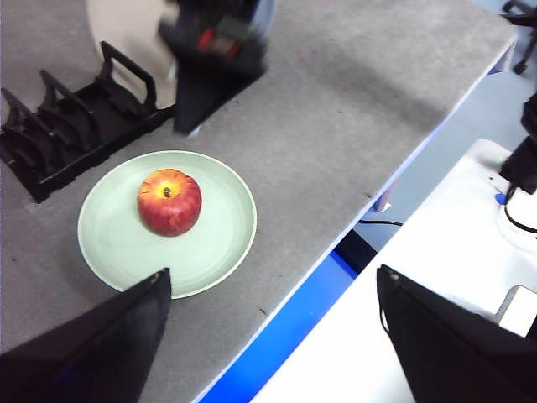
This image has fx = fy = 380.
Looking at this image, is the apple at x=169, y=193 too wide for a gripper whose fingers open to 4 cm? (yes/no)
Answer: Yes
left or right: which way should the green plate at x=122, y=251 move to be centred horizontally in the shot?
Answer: Right
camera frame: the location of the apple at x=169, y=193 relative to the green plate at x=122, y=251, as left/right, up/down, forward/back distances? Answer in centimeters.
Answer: 6.1 cm to the right, 6.6 cm up, 2.5 cm back
